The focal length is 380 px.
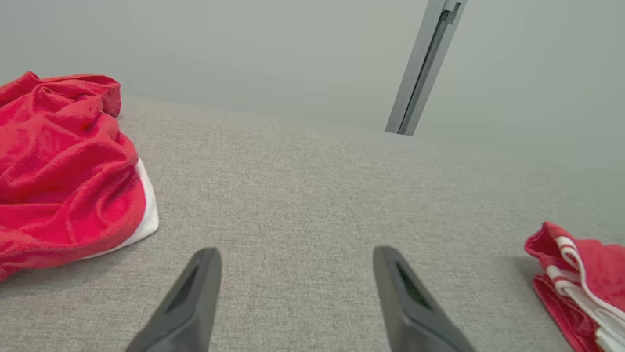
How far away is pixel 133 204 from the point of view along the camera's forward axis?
0.719ft

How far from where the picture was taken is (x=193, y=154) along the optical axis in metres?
0.324

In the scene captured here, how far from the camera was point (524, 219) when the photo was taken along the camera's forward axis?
33.4cm

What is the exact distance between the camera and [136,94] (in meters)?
0.728

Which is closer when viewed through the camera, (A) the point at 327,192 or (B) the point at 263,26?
(A) the point at 327,192

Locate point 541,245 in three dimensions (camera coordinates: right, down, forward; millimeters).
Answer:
(158, 48, 261)

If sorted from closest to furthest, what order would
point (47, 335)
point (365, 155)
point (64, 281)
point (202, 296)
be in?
point (202, 296)
point (47, 335)
point (64, 281)
point (365, 155)

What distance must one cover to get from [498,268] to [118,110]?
34.9 centimetres

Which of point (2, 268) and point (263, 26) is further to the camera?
point (263, 26)

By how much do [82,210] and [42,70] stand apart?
0.641 m

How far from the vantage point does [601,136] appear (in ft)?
2.863

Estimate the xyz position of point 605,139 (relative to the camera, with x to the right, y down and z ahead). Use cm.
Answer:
(66.1, -8.3, 87.7)

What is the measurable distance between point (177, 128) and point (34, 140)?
0.163 meters

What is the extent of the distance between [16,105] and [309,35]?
20.49 inches

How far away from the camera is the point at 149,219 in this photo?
0.226 m

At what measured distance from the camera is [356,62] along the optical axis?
29.41 inches

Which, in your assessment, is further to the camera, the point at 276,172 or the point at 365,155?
the point at 365,155

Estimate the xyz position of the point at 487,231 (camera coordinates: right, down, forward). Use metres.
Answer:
(0.140, 0.045, 0.304)

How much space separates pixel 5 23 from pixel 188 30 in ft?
0.992

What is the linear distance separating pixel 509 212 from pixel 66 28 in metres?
0.729

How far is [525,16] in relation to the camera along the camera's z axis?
2.434 ft

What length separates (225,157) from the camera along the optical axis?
32.9 cm

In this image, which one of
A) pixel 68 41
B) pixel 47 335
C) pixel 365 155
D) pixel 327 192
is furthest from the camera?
pixel 68 41
